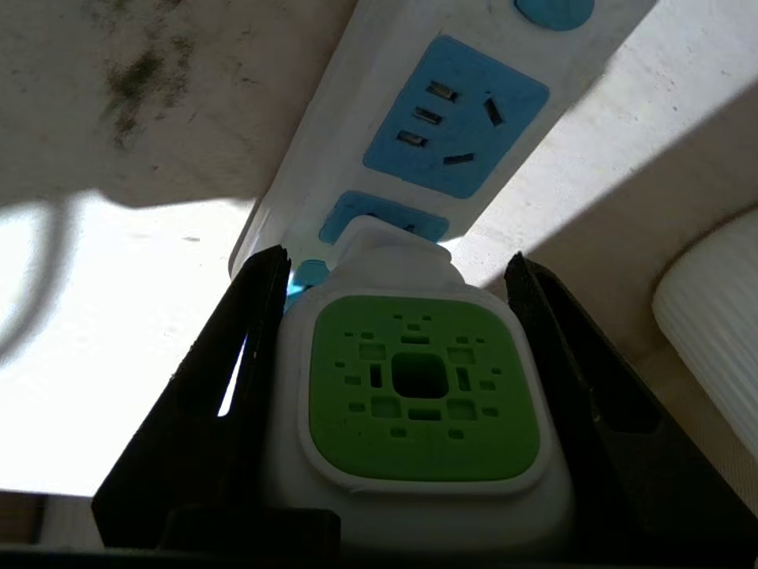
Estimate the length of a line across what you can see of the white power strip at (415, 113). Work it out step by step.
Actual span: about 5.5 cm
Endpoints: (338, 47), (501, 187)
Span in the image = sqrt((501 - 338)^2 + (187 - 47)^2) = 215 px
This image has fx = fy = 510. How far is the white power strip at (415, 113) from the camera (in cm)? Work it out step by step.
Depth = focal length * actual span / span in the image = 510 * 5.5 / 215 = 13.0 cm
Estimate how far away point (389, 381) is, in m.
0.08
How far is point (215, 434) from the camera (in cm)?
7.6
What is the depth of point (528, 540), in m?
0.07
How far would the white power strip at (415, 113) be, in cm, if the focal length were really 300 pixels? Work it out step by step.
Depth = focal length * actual span / span in the image = 300 * 5.5 / 215 = 7.7 cm
